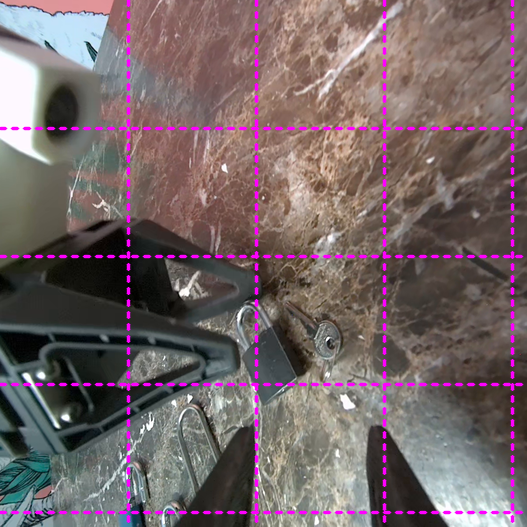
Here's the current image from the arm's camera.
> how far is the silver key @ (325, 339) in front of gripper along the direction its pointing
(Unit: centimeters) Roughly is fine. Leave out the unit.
5
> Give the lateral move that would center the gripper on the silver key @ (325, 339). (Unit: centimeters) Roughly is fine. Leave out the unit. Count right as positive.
1
